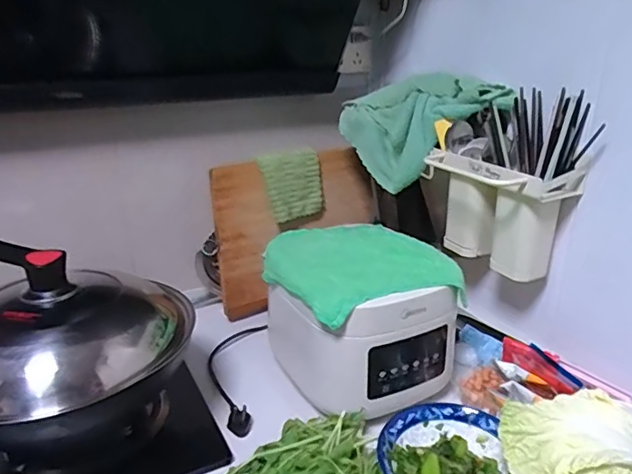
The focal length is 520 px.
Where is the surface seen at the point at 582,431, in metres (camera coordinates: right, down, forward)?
(0.267, 0.195, 0.522)

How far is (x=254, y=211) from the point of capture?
2.991 ft

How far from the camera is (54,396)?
20.82 inches

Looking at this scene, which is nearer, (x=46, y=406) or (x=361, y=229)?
(x=46, y=406)

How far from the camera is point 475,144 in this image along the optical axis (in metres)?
0.786

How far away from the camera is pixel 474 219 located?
80.0cm

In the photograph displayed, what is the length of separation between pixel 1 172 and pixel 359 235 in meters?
0.563

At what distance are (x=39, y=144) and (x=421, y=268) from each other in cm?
60.1

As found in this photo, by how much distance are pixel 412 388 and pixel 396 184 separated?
0.319m

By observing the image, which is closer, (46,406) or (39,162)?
(46,406)

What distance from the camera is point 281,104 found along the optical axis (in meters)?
1.004

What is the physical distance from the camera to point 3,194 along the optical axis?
0.853 meters

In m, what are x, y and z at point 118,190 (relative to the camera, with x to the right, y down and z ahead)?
(-0.370, -0.088, 0.976)

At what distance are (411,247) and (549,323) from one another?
0.245 meters

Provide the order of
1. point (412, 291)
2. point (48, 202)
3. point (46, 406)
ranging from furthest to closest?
point (48, 202), point (412, 291), point (46, 406)

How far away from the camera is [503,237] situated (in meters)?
0.742

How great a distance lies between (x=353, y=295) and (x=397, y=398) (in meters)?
0.159

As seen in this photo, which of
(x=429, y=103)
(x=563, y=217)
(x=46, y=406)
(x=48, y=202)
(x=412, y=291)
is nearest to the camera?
(x=46, y=406)

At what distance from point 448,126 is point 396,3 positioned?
31.1cm

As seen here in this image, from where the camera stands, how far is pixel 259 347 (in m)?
0.902

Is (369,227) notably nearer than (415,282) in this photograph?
No

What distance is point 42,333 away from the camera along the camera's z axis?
1.810 ft

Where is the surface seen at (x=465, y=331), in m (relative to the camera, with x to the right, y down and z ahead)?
(0.254, 0.161, 0.886)
